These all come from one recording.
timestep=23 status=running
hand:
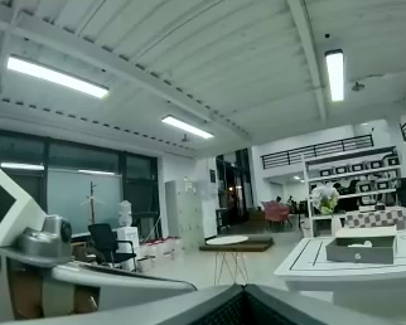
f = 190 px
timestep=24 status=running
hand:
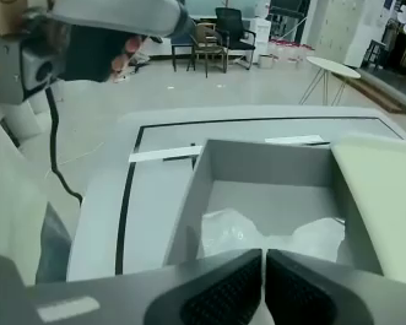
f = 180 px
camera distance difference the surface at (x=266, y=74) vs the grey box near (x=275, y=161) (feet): 8.3
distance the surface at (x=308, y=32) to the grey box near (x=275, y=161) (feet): 14.3
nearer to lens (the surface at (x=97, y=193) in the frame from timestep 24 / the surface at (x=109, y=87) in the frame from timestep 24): surface at (x=97, y=193) in the frame from timestep 24
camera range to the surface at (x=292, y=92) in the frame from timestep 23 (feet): 9.6
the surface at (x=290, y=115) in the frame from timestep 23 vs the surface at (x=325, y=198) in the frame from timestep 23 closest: surface at (x=325, y=198) in the frame from timestep 23
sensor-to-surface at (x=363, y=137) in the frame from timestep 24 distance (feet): 0.4
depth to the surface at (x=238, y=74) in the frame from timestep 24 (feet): 8.8
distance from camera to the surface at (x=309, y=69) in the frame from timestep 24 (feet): 9.7
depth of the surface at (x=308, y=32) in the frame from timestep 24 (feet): 9.6
